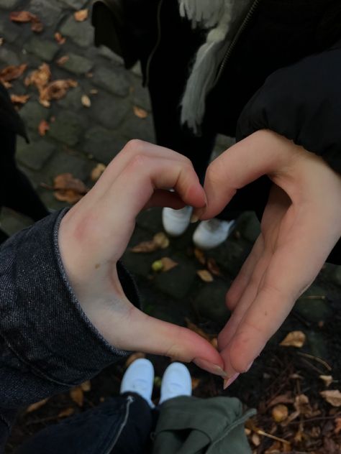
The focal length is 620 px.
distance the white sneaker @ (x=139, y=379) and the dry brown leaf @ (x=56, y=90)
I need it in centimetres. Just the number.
104.6
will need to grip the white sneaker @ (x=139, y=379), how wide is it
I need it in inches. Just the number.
3.4
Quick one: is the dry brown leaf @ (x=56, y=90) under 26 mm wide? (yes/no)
no
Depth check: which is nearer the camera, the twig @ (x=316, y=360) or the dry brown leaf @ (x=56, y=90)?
twig
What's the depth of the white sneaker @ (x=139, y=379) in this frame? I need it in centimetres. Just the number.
163.6
